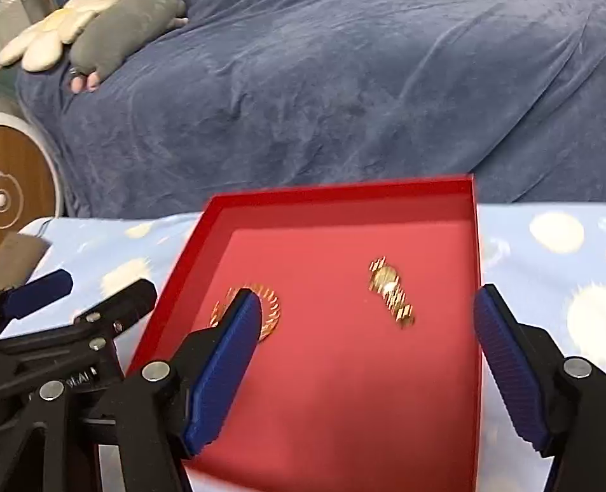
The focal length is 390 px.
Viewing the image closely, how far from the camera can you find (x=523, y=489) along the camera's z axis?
0.564 ft

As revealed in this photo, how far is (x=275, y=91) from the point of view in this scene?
733 mm

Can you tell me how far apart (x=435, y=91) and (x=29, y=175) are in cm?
118.4

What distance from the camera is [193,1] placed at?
3.714 ft

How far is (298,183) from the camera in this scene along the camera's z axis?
0.852 m

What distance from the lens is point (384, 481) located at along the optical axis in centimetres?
20.6

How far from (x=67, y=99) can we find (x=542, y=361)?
1.336m

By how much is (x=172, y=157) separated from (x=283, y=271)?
713 millimetres

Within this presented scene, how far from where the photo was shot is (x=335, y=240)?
344 mm

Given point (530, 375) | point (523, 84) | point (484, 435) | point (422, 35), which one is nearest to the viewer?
point (530, 375)

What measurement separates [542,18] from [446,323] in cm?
61.4

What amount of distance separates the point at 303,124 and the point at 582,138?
1.781 ft

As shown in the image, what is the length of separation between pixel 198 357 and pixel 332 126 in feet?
2.284

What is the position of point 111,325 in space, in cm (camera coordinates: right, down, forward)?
(-8.7, 3.8, 16.0)

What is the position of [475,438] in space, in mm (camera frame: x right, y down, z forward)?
(81, 101, 167)

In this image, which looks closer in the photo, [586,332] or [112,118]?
[586,332]

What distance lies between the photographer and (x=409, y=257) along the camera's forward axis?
30.5 cm

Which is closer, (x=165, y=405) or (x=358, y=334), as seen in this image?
(x=165, y=405)

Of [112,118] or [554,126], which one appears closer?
[554,126]

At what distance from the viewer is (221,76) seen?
77.6 centimetres

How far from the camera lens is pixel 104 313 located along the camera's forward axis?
161 mm

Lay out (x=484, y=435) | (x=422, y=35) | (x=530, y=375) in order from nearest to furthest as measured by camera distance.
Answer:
(x=530, y=375)
(x=484, y=435)
(x=422, y=35)

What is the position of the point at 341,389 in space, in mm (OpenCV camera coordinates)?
(24, 100, 256)
